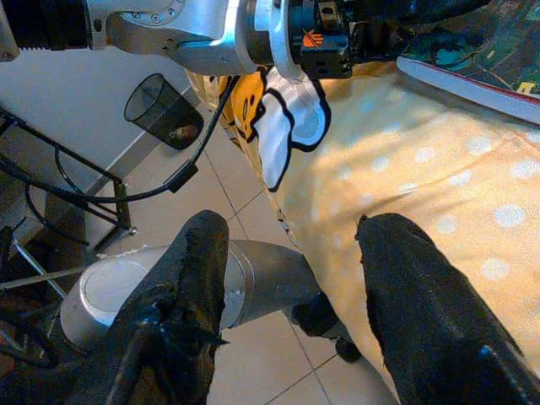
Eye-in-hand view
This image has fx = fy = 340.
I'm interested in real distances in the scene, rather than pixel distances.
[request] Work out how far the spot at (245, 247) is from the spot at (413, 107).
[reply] Approx. 9.5 inches
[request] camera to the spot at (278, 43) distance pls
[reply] Approx. 8.5 inches
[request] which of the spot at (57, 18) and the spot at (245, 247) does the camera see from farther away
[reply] The spot at (245, 247)
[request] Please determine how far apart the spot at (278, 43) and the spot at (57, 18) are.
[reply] Approx. 5.2 inches
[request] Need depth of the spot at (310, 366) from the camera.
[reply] Approx. 32.9 inches
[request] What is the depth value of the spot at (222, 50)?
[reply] Approx. 8.8 inches
